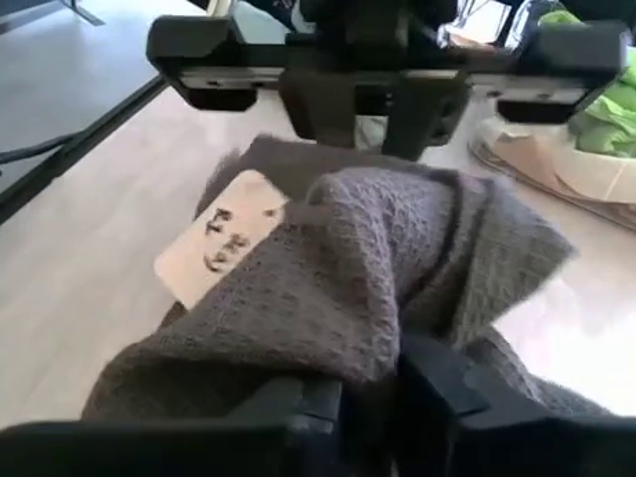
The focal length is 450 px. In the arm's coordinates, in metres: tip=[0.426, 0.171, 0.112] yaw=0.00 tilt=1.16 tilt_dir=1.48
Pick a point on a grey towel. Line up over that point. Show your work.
Grey towel: at (407, 250)
Where the gripper would land: (368, 328)
Error right in the picture ≈ 0.006 m
Error up in the picture ≈ 0.013 m
Picture right, in the arm's axes = (cos(yaw), sin(yaw)) = (cos(0.00), sin(0.00)) = (1.000, 0.000)
Picture up, in the arm's axes = (-sin(yaw), cos(yaw)) = (0.000, 1.000)
Move = error right × picture right + error up × picture up = 0.006 × (1.000, 0.000) + 0.013 × (0.000, 1.000) = (0.006, 0.013) m
Goal = tip + move = (0.426, 0.171) + (0.006, 0.013) = (0.432, 0.184) m
Distance to move = √(0.006² + 0.013²) = 0.014 m
Already lined up (within 0.02 m)? 0.014 < 0.02, so yes
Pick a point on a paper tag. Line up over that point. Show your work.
Paper tag: at (241, 219)
Where the gripper would land: (368, 328)
Error right in the picture ≈ -0.037 m
Error up in the picture ≈ 0.054 m
Picture right, in the arm's axes = (cos(yaw), sin(yaw)) = (cos(0.00), sin(0.00)) = (1.000, 0.000)
Picture up, in the arm's axes = (-sin(yaw), cos(yaw)) = (0.000, 1.000)
Move = error right × picture right + error up × picture up = -0.037 × (1.000, 0.000) + 0.054 × (0.000, 1.000) = (-0.037, 0.054) m
Goal = tip + move = (0.426, 0.171) + (-0.037, 0.054) = (0.389, 0.225) m
Distance to move = √((-0.037)² + 0.054²) = 0.065 m
Already lined up (within 0.02 m)? 0.065 ≥ 0.02, so no
